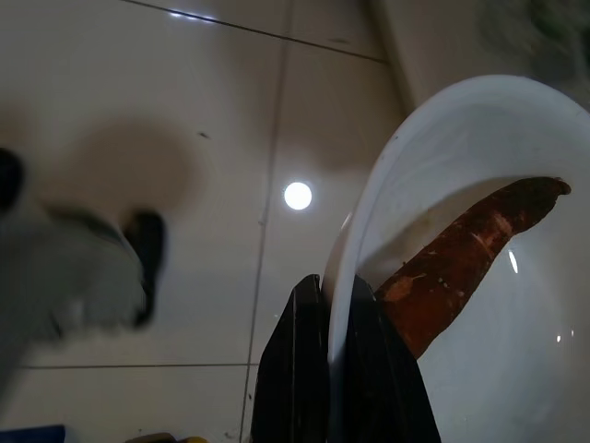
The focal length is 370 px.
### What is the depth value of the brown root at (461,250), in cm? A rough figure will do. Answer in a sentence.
From where the picture was taken, the brown root at (461,250) is about 12 centimetres away.

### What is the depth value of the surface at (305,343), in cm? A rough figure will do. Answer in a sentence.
From where the picture was taken, the surface at (305,343) is about 7 centimetres away.

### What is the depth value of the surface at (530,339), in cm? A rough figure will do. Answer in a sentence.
From where the picture was taken, the surface at (530,339) is about 16 centimetres away.

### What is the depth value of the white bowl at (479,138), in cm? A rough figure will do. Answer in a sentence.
From where the picture was taken, the white bowl at (479,138) is about 13 centimetres away.

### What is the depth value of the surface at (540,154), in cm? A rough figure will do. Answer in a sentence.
From where the picture was taken, the surface at (540,154) is about 14 centimetres away.

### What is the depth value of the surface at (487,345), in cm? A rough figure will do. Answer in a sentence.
From where the picture was taken, the surface at (487,345) is about 15 centimetres away.

